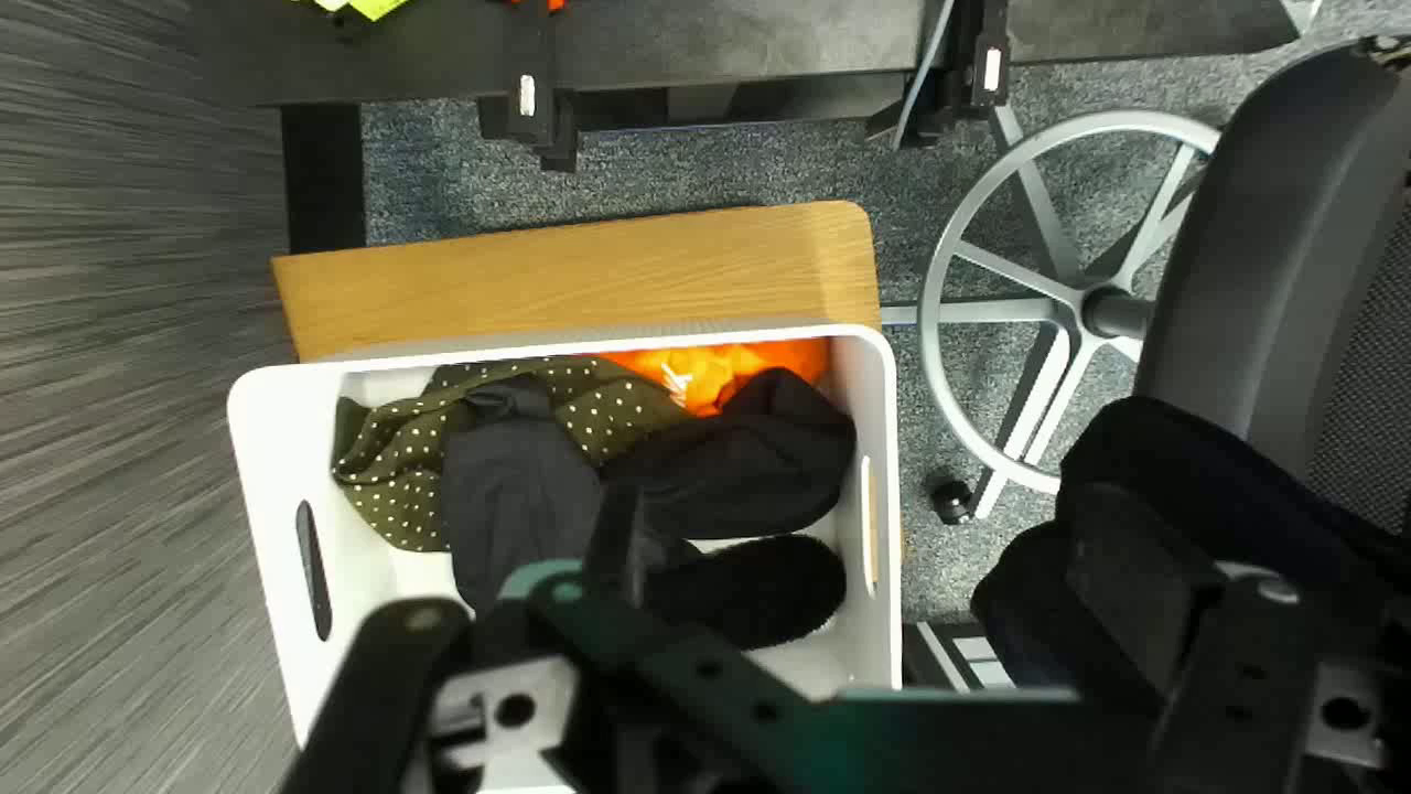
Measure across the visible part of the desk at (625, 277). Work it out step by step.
Physical size ≈ 45.3 cm
Opposite edges: (280, 297), (876, 263)
Size in pixels = √((876 − 280)² + (297 − 263)²) = 597 px
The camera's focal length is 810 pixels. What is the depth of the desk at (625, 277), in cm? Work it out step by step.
Distance from the camera = focal length × physical size / size in pixels = 810 × 45.3 / 597 = 61.5 cm
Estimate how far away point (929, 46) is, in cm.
42.8
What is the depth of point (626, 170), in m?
1.247
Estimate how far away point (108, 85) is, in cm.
68.2
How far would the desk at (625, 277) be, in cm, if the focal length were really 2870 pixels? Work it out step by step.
Distance from the camera = focal length × physical size / size in pixels = 2870 × 45.3 / 597 = 217.8 cm
